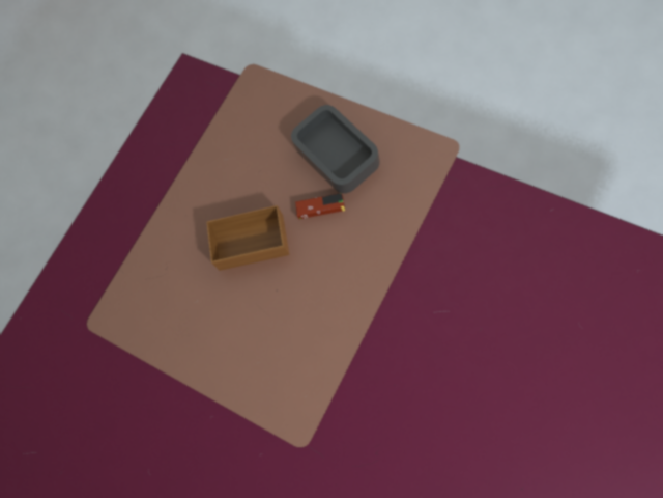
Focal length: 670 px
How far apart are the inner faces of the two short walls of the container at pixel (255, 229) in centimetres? About 9.0 cm.
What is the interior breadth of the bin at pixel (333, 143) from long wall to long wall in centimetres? About 5.7 cm.
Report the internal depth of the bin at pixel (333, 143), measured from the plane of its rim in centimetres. About 2.0 cm.
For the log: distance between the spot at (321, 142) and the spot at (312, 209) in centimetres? About 9.8 cm.
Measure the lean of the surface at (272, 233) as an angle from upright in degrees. About 90°.
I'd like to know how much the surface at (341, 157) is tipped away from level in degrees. About 0°.
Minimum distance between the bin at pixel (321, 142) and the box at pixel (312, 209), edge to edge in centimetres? About 0.5 cm.
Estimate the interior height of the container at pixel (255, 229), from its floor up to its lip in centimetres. About 3.1 cm.
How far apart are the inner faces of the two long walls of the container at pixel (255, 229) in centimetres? About 5.3 cm.
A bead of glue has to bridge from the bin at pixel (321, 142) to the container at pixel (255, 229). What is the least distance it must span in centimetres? About 7.3 cm.
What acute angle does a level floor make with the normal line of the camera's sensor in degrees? About 68°.
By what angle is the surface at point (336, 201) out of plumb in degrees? About 89°.
